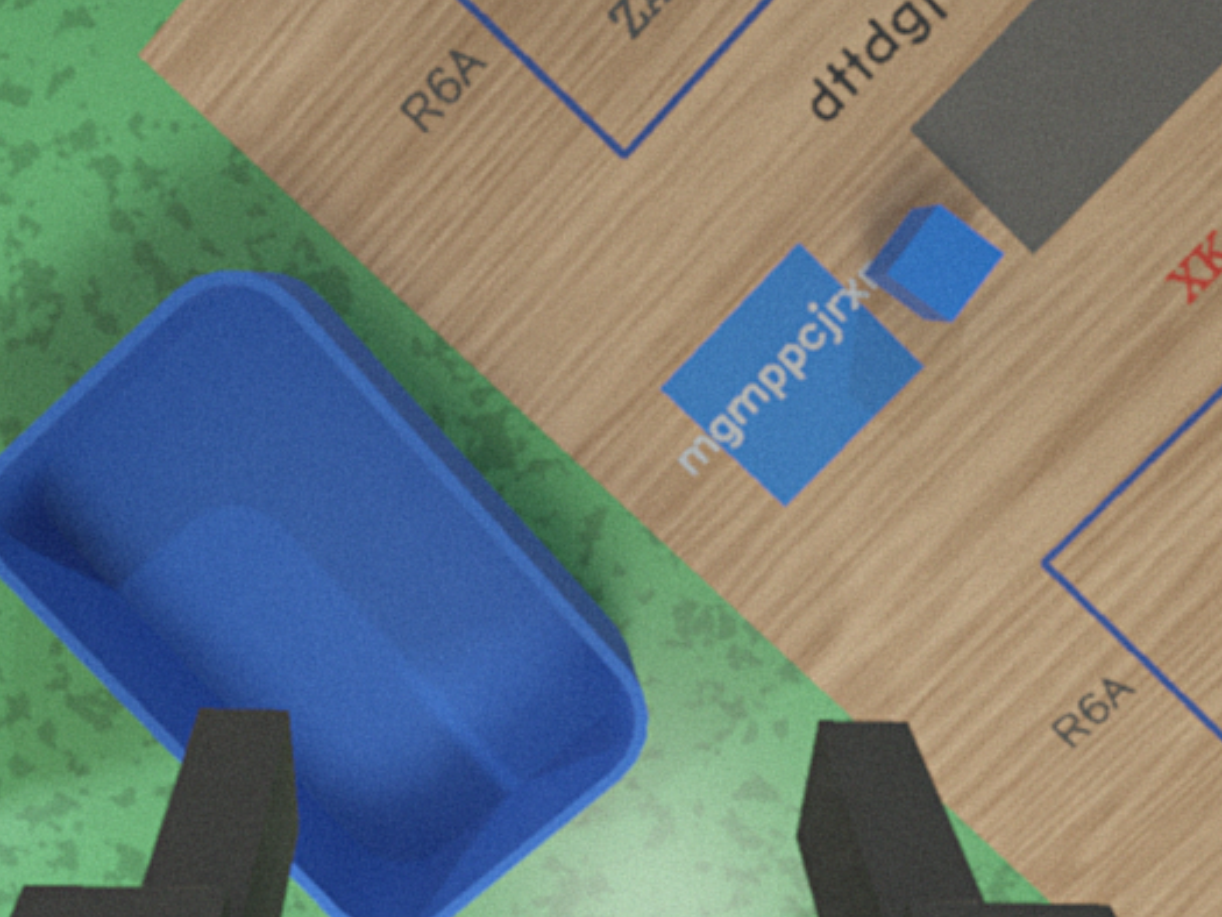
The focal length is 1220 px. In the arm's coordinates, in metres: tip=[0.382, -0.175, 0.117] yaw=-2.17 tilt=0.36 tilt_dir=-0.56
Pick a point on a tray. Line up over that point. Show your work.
Tray: at (317, 594)
Going straight down, the gripper lands at: (529, 520)
Error right in the picture ≈ -0.062 m
Error up in the picture ≈ -0.023 m
Picture right, in the arm's axes = (cos(yaw), sin(yaw)) = (cos(-2.17), sin(-2.17)) = (-0.564, -0.826)
Picture up, in the arm's axes = (-sin(yaw), cos(yaw)) = (0.826, -0.564)
Move = error right · picture right + error up · picture up = -0.062 · (-0.564, -0.826) + (-0.023) · (0.826, -0.564) = (0.016, 0.064) m
New position = tip + move = (0.382, -0.175) + (0.016, 0.064) = (0.398, -0.111) m
Length of the move = √(0.016² + 0.064²) = 0.066 m
Lined up before moving (within 0.02 m)? 0.066 ≥ 0.02, so no
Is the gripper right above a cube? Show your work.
Cube: at (934, 264)
Going straight down, the gripper lands at: (529, 520)
Error right in the picture ≈ 0.105 m
Error up in the picture ≈ 0.077 m
Picture right, in the arm's axes = (cos(yaw), sin(yaw)) = (cos(-2.17), sin(-2.17)) = (-0.564, -0.826)
Picture up, in the arm's axes = (-sin(yaw), cos(yaw)) = (0.826, -0.564)
Move = error right · picture right + error up · picture up = 0.105 · (-0.564, -0.826) + 0.077 · (0.826, -0.564) = (0.004, -0.130) m
New position = tip + move = (0.382, -0.175) + (0.004, -0.130) = (0.386, -0.305) m
Length of the move = √(0.004² + (-0.130)²) = 0.130 m
Lined up (within 0.02 m)? 0.130 ≥ 0.02, so no
